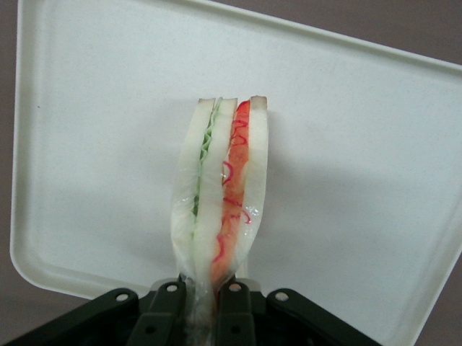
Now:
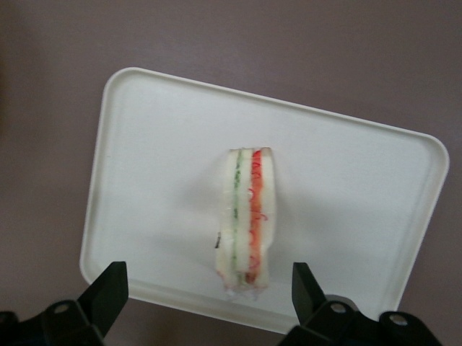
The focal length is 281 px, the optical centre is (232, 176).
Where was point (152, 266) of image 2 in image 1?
[109, 256]
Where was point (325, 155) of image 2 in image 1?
[345, 107]
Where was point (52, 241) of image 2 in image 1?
out of view
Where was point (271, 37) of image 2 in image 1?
out of view
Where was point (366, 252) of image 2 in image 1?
[393, 242]
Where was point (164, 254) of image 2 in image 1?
[123, 240]
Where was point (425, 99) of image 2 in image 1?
out of view
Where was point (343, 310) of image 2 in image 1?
on the gripper
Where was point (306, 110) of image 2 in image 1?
[322, 39]
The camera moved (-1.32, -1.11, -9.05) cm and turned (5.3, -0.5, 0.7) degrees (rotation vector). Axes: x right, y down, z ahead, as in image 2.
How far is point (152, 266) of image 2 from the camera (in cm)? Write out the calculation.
In image 1: (109, 256)
Lens distortion: small
Corrected for the turn = (109, 256) rotated by (-5.3, 0.5, -0.7) degrees = (109, 286)
Disparity in x = 109 - 152 = -43 px
Pixels from centre = 109 - 232 = -123 px
Depth = (focal length × move right - pixels from centre × move ahead) / disparity = (281 × (-1.32) - (-123) × (-9.05)) / (-43) = (-370.92 - 1113.15) / (-43) = -1484.07 / (-43) = 34.5 cm
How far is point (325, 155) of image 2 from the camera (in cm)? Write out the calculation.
In image 1: (345, 107)
Lens distortion: small
Corrected for the turn = (345, 107) rotated by (-5.3, 0.5, -0.7) degrees = (345, 132)
Disparity in y = 132 - 155 = -23 px
Pixels from centre = 132 - 176 = -44 px
Depth = (focal length × move down - pixels from centre × move ahead) / disparity = (281 × (-1.11) - (-44) × (-9.05)) / (-23) = (-311.91 - 398.2) / (-23) = -710.11 / (-23) = 30.9 cm
